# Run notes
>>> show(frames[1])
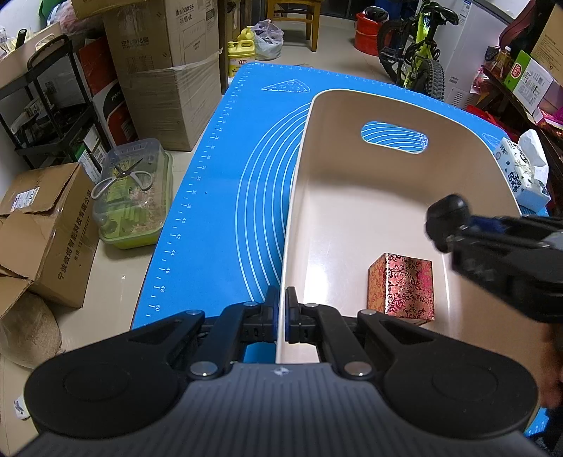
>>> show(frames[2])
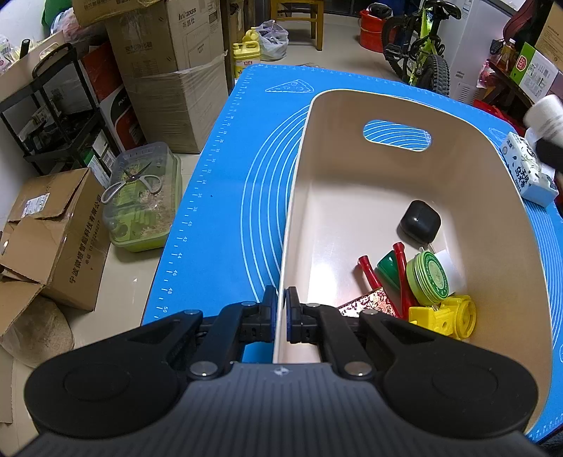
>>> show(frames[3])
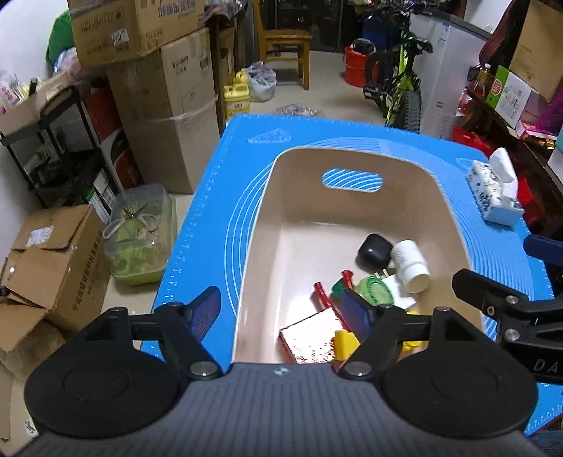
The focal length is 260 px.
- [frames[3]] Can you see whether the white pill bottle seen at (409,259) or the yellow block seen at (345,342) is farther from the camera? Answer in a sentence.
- In terms of distance to the camera, between the white pill bottle seen at (409,259) and the yellow block seen at (345,342) the larger belongs to the white pill bottle.
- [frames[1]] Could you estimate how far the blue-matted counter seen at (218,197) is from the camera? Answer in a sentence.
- The blue-matted counter seen at (218,197) lies at roughly 29.5 centimetres from the camera.
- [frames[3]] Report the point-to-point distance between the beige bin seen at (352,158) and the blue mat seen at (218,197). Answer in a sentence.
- The actual distance between the beige bin seen at (352,158) and the blue mat seen at (218,197) is close to 22.3 centimetres.
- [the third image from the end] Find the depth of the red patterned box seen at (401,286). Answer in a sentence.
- Seen from the camera, the red patterned box seen at (401,286) lies at a depth of 20.8 centimetres.
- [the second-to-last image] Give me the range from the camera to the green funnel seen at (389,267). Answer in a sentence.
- Relative to the camera, the green funnel seen at (389,267) sits at a depth of 22.4 centimetres.
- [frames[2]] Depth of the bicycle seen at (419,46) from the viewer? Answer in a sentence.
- The bicycle seen at (419,46) appears at a camera distance of 73.4 centimetres.
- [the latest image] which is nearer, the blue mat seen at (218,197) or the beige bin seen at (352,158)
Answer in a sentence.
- Between the blue mat seen at (218,197) and the beige bin seen at (352,158), the one closer to the camera is the beige bin.
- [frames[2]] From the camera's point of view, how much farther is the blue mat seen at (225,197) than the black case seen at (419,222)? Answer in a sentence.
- The difference in camera distance, the blue mat seen at (225,197) minus the black case seen at (419,222), is 4.4 centimetres.
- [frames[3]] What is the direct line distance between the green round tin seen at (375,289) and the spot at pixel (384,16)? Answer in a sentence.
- From the green round tin seen at (375,289) to the spot at pixel (384,16) it is 137.7 centimetres.
